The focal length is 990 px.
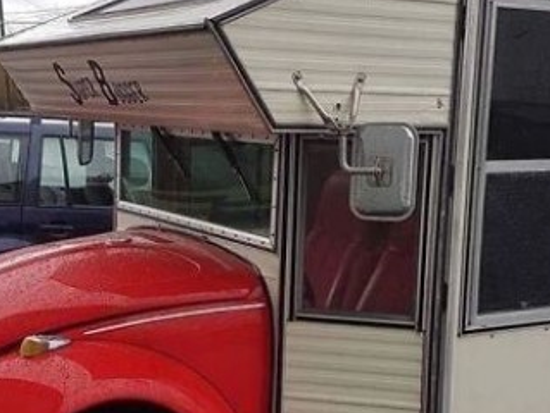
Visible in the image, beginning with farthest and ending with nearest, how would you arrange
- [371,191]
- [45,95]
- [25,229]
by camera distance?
[25,229] → [45,95] → [371,191]

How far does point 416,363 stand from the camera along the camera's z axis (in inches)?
145

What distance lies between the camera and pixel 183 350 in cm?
367

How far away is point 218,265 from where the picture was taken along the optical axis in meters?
4.00

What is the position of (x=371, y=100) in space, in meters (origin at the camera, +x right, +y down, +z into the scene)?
(0.34, -0.37, 3.48)

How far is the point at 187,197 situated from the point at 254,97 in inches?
56.9

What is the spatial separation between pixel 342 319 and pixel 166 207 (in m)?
1.39

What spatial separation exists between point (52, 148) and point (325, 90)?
4261 mm

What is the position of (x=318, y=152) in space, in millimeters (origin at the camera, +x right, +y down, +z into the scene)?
(161, -201, 3726)

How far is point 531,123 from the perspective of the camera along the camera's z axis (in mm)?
3886

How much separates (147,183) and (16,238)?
225cm

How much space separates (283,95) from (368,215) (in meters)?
0.48

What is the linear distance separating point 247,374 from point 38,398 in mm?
831

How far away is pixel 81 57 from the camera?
14.0 feet

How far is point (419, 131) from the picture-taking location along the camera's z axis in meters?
3.59

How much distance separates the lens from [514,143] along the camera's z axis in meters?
3.85

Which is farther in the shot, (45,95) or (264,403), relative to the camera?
(45,95)

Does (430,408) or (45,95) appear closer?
(430,408)

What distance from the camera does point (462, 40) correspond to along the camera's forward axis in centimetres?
364

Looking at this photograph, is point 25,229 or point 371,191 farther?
point 25,229

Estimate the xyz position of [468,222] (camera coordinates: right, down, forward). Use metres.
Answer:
(0.73, 0.06, 3.73)

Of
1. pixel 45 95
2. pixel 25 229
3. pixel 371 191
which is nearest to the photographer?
pixel 371 191

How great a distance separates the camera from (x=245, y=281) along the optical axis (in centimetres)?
386
